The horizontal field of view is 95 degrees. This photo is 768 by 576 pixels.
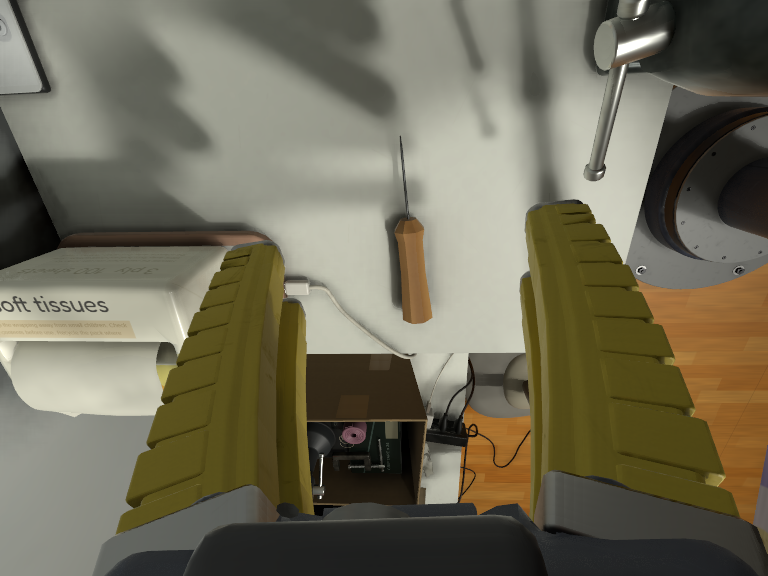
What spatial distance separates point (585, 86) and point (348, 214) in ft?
0.517

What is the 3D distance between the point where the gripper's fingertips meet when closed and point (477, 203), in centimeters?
11.0

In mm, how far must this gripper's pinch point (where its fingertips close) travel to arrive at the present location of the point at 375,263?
106

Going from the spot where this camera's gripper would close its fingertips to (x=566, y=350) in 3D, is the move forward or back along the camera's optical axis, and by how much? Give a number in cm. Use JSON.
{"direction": "back", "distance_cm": 7.2}

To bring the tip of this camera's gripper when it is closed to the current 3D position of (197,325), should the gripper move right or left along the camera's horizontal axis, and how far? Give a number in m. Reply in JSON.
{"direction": "left", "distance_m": 0.062}

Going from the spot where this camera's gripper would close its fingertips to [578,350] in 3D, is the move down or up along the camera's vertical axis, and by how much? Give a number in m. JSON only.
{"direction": "down", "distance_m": 0.020}

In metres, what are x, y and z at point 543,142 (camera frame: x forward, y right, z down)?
(0.212, 0.097, -0.088)

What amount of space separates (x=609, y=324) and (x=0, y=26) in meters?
0.324

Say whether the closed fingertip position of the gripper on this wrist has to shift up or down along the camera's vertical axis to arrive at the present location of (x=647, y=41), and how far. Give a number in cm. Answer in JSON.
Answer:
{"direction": "up", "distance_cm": 7.1}

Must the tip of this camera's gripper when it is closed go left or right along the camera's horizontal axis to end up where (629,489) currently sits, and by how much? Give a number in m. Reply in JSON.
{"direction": "right", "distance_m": 0.027}

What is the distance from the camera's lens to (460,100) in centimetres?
20.5

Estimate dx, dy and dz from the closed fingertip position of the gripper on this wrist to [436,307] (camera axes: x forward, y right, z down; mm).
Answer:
(118, 32, 21)

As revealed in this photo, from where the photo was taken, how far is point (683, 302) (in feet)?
3.306

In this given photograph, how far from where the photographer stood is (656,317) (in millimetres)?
1032

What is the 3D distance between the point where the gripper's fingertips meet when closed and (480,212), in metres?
0.111

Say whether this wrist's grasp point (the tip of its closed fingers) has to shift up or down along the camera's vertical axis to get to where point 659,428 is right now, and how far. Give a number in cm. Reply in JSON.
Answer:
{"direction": "down", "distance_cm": 3.0}

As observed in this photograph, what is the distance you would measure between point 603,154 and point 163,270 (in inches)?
8.91

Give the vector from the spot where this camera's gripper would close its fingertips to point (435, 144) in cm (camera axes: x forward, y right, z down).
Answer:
(6.9, 2.4, -8.2)

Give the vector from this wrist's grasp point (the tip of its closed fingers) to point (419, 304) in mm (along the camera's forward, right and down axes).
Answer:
(95, 16, 18)

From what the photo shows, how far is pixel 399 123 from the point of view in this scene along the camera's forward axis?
0.212m
